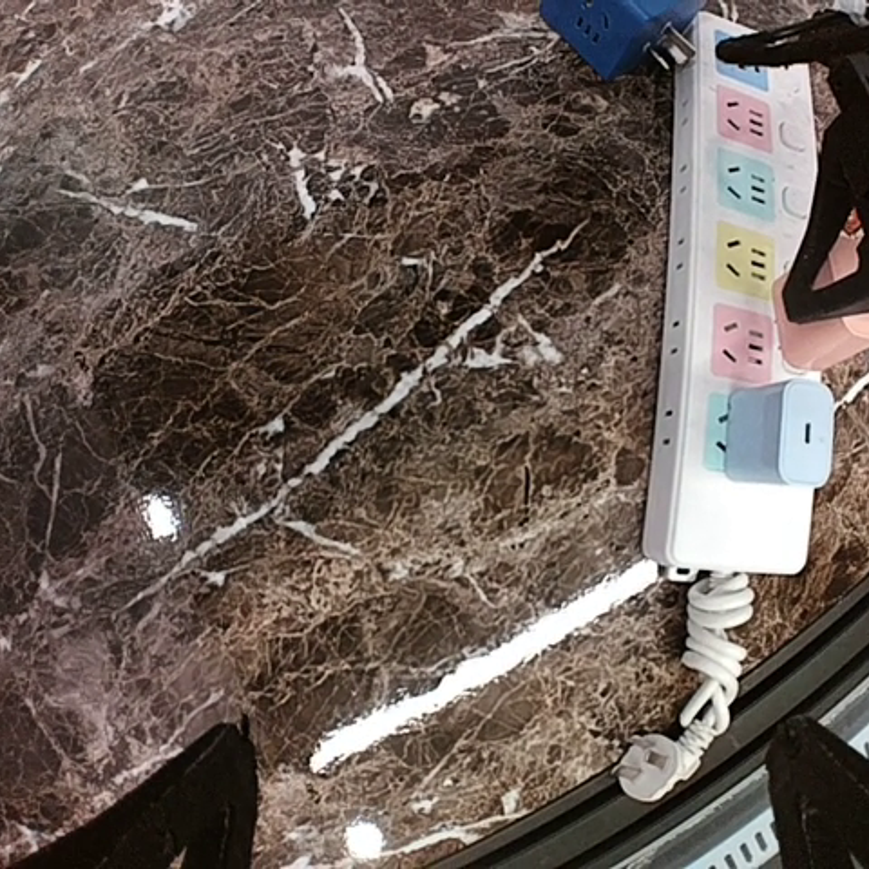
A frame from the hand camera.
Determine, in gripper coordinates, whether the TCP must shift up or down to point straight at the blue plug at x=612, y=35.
Move the gripper up.
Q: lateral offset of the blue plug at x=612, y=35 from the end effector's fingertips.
That's 1.9 in to the right.
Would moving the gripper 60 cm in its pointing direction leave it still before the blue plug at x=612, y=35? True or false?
false
